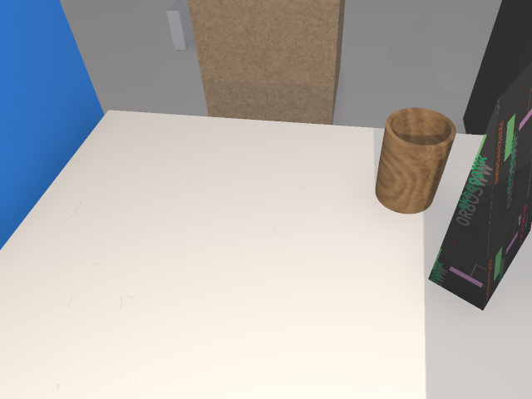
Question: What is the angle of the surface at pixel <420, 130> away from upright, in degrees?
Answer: 0

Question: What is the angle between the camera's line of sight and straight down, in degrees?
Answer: 44

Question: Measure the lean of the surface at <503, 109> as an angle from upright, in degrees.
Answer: 15

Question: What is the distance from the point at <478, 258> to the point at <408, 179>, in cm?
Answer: 8

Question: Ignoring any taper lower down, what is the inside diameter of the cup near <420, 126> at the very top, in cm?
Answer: 4

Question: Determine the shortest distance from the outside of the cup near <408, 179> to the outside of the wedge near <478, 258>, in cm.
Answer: 3

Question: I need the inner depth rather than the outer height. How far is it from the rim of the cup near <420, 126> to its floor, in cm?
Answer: 7

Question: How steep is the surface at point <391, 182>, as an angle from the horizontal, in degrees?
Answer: 89

